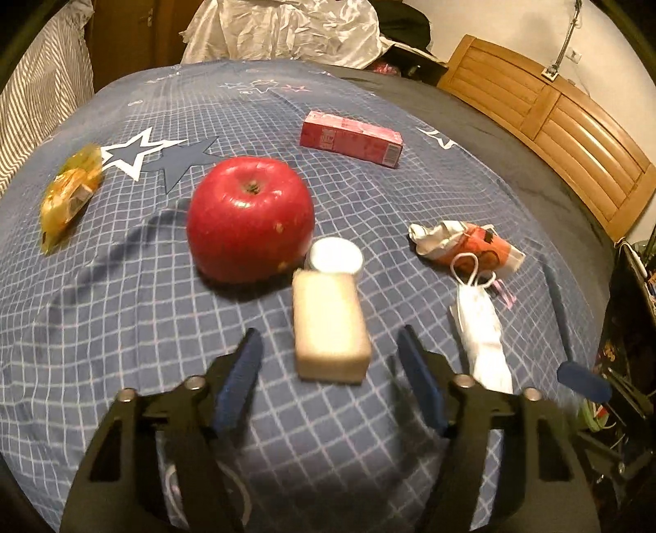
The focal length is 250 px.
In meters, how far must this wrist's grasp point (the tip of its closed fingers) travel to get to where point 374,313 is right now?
0.03

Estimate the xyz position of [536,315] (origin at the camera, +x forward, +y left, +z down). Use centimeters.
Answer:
(18.7, -20.5, 4.2)

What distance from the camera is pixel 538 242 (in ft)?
0.92

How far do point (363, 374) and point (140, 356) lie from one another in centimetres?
11.1

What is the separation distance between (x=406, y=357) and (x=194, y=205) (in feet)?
0.41

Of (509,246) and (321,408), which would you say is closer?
(321,408)

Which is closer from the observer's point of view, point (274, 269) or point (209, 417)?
point (209, 417)

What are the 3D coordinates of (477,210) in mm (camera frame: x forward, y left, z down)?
(277, -188, -80)

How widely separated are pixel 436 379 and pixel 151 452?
0.10m

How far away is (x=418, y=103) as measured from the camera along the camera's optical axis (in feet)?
2.19

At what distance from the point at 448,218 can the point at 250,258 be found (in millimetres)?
212

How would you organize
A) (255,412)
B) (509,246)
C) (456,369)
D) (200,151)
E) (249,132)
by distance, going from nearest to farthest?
(255,412) → (456,369) → (509,246) → (200,151) → (249,132)

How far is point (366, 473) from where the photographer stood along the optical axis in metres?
0.09

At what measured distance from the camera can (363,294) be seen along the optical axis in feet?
0.49

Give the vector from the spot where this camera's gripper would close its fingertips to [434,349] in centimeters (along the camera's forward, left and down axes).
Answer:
(0.6, -6.3, 1.1)

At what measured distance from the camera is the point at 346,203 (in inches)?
8.14

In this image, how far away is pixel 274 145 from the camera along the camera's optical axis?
0.845 ft

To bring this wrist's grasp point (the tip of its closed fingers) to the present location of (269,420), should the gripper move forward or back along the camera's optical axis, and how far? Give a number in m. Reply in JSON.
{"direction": "back", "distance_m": 0.034}

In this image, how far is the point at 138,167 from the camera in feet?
0.61

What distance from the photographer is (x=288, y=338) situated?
12.3cm

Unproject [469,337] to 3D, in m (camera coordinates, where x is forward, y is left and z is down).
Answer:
(0.123, -0.078, 0.036)

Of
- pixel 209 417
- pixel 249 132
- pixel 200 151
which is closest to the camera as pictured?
pixel 209 417

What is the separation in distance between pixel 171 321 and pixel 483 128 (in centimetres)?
110.9

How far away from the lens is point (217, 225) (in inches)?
4.24

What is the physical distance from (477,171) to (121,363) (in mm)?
522

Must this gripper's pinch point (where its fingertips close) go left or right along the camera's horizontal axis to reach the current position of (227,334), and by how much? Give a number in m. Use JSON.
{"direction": "left", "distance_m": 0.051}

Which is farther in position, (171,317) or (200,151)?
(200,151)
